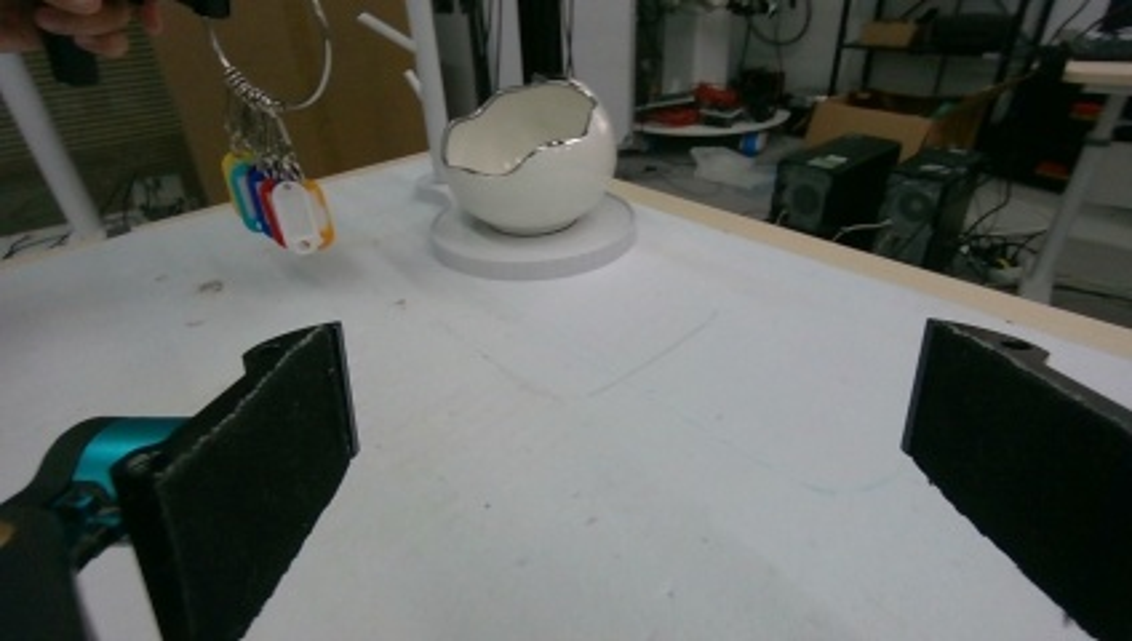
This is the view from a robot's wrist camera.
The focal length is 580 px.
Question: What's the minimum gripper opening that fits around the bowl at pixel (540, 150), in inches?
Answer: Just about 4.9 inches.

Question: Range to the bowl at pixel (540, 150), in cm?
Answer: Maybe 39.1 centimetres.

